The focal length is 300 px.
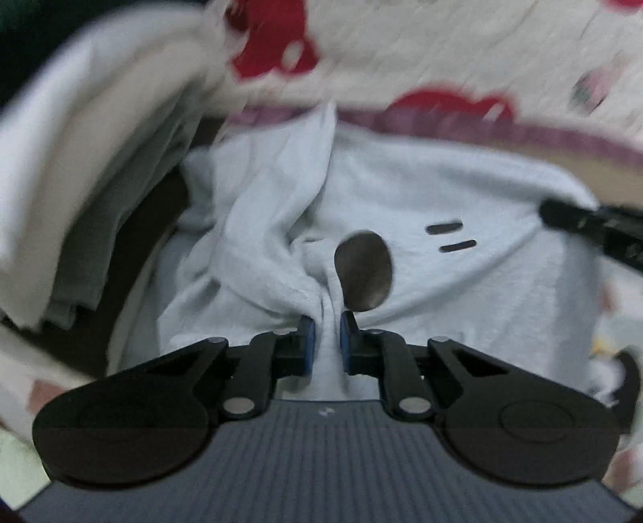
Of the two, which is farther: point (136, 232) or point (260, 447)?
point (136, 232)

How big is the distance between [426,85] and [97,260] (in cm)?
44.0

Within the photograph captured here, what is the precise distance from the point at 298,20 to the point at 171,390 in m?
0.468

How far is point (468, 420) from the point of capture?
5.6cm

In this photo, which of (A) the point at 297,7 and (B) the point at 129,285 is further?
(A) the point at 297,7

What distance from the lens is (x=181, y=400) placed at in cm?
6.3

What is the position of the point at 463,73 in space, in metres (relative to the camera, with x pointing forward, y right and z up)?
(0.335, 0.193, 0.264)

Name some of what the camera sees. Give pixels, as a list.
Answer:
- grey shirt (442, 193)

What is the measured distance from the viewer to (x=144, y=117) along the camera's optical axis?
0.158m

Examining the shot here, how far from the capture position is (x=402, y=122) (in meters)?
0.416

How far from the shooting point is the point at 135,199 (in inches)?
7.38

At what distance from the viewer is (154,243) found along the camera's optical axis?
23.5 cm

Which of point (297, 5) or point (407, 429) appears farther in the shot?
point (297, 5)

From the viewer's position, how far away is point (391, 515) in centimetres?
3.6

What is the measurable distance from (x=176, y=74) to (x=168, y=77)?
0.038 ft

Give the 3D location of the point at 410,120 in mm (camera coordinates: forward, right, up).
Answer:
(410, 127, 211)

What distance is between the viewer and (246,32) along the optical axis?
0.361m

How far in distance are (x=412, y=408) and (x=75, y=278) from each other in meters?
0.190
